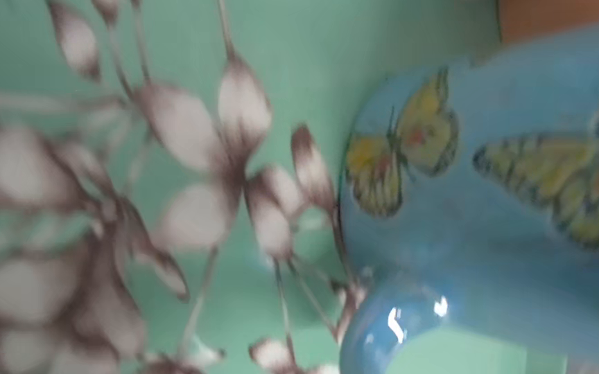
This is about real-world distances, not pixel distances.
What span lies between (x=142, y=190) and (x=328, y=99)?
2.59 inches

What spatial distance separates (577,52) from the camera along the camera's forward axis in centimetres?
11.2

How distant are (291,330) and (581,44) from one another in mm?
100

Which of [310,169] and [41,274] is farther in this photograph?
[310,169]

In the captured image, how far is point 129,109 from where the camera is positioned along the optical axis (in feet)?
0.33

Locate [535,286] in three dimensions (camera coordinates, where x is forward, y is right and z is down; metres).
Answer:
(0.108, 0.054, 0.022)

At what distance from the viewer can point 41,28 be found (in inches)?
3.53

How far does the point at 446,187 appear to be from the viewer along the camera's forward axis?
123 millimetres

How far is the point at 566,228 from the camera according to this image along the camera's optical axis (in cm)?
10.3

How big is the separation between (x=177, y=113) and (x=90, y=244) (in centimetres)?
3.4

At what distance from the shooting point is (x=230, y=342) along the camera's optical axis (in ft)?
0.39

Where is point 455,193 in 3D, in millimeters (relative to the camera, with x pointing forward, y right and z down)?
(121, 40, 2)

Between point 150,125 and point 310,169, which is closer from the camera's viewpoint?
point 150,125

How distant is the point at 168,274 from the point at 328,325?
59 mm

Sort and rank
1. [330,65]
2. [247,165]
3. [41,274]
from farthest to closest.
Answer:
[330,65] > [247,165] > [41,274]

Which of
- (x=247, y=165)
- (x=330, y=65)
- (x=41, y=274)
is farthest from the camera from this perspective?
(x=330, y=65)

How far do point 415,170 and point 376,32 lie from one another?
56 millimetres

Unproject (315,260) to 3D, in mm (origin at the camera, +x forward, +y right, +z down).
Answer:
(141, 5, 22)

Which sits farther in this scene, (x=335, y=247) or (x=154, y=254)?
(x=335, y=247)

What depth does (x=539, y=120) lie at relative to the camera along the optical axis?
0.11 m

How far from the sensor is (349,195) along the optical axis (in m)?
0.14

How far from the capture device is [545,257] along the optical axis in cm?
10.6

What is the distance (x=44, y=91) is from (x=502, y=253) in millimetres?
105
